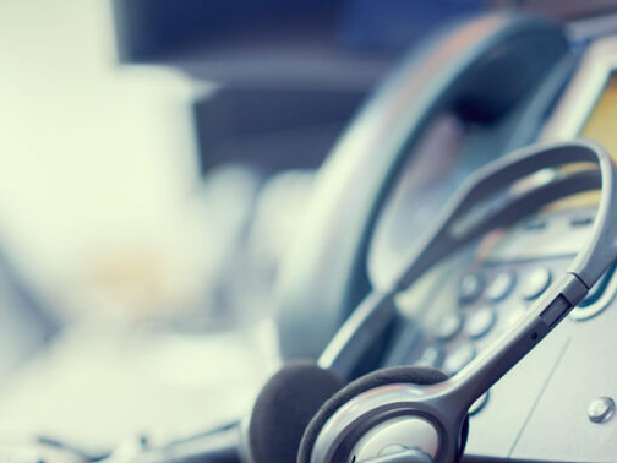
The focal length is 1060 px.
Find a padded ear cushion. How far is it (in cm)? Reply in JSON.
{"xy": [361, 388], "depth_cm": 30.6}
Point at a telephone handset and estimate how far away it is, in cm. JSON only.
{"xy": [393, 135], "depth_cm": 44.1}
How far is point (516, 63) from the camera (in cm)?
44.4
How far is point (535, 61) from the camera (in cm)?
44.2
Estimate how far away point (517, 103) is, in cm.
45.4
